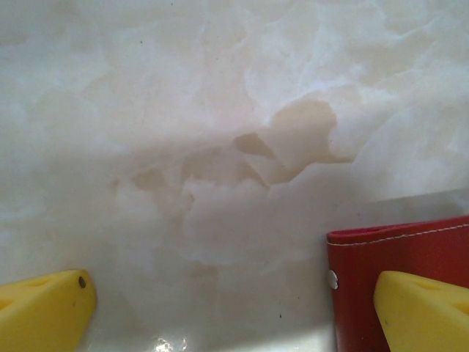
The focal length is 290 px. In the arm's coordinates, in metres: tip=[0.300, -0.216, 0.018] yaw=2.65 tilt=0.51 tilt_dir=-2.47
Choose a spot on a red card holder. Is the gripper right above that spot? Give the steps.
Red card holder: pixel (430, 249)
Where the gripper would land: (227, 276)
Error right in the picture ≈ 0.070 m
Error up in the picture ≈ 0.009 m
Picture right, in the arm's axes = (cos(yaw), sin(yaw)) = (cos(2.65), sin(2.65)) = (-0.882, 0.472)
Picture up, in the arm's axes = (-sin(yaw), cos(yaw)) = (-0.472, -0.882)
Move = error right × picture right + error up × picture up = 0.070 × (-0.882, 0.472) + 0.009 × (-0.472, -0.882) = (-0.066, 0.025) m
Goal = tip + move = (0.300, -0.216) + (-0.066, 0.025) = (0.234, -0.191) m
Distance to move = √((-0.066)² + 0.025²) = 0.071 m
Lined up (within 0.02 m)? 0.071 ≥ 0.02, so no
